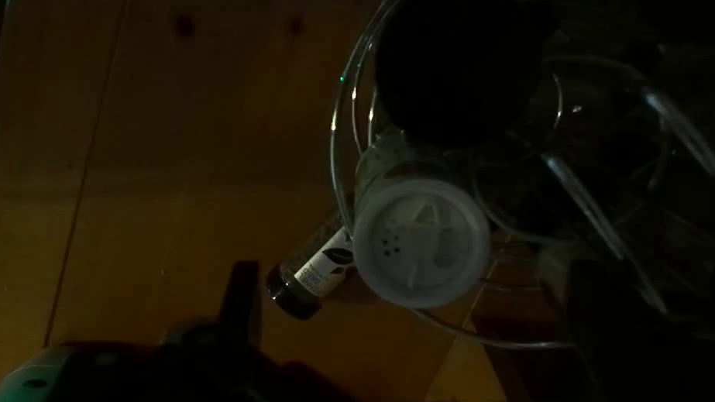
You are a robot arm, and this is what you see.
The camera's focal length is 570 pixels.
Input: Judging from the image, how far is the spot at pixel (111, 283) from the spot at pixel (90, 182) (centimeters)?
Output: 8.5cm.
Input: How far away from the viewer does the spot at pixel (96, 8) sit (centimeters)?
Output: 38.0cm.
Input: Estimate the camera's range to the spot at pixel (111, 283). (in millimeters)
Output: 445mm.
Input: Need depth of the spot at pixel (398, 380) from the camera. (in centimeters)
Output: 46.0cm.
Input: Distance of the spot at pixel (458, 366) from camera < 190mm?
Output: Nope.
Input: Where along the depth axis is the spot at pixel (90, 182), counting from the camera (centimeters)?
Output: 41.9cm.
